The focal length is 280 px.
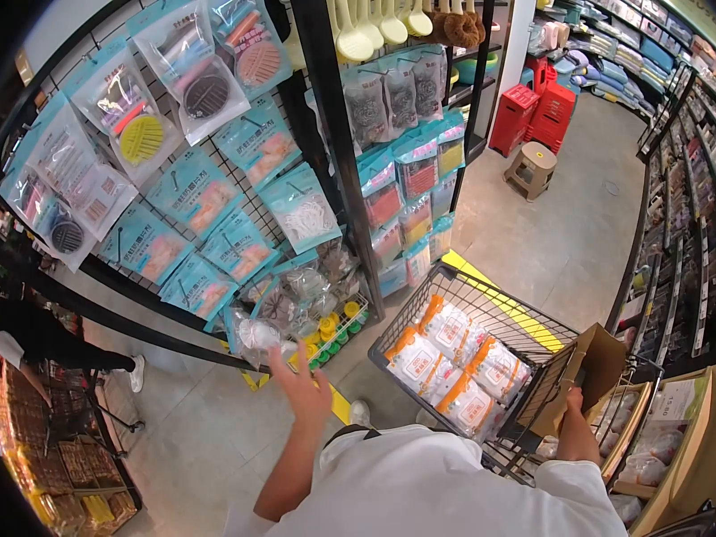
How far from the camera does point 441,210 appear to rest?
3.459 ft

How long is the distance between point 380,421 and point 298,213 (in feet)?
3.600

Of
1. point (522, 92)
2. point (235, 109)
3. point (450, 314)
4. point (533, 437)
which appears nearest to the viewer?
point (235, 109)

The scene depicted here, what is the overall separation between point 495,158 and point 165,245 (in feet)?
6.981

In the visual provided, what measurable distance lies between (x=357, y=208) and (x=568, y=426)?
0.690 metres

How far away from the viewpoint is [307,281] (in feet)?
2.365

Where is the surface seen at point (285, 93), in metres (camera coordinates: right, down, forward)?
(-0.138, -0.318, 0.418)

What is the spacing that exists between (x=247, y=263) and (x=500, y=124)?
6.381 feet

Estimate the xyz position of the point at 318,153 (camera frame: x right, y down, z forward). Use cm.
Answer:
(-8.7, -24.7, 55.3)

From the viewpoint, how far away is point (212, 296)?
0.566 meters

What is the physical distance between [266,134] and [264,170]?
75mm

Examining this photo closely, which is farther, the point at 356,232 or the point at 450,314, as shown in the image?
the point at 450,314

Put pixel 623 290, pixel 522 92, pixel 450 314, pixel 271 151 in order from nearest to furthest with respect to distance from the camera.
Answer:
1. pixel 271 151
2. pixel 450 314
3. pixel 623 290
4. pixel 522 92

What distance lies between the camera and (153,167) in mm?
291

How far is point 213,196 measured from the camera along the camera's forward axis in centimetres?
45.0

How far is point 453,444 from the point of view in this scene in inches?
16.12

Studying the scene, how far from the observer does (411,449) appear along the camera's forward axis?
358mm

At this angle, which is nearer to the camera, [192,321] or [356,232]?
[192,321]

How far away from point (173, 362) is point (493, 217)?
2.221 m

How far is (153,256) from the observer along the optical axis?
413 millimetres

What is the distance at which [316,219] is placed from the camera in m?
0.616

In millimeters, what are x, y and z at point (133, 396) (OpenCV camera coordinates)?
(-1559, 868, 1252)
